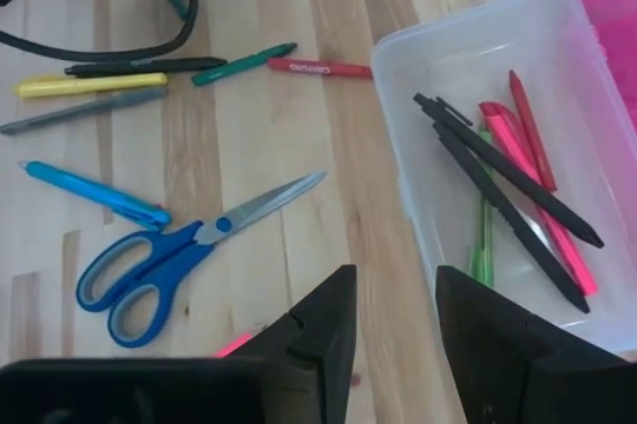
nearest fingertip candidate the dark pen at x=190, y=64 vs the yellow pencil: dark pen
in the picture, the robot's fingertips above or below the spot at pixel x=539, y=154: below
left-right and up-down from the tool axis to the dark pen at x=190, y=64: left: 14.7 cm and up: 6.2 cm
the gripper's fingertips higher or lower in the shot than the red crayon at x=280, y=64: lower
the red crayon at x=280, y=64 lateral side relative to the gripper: left
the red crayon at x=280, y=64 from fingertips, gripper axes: left: 7.3 cm, up: 6.2 cm and forward: 22.0 cm
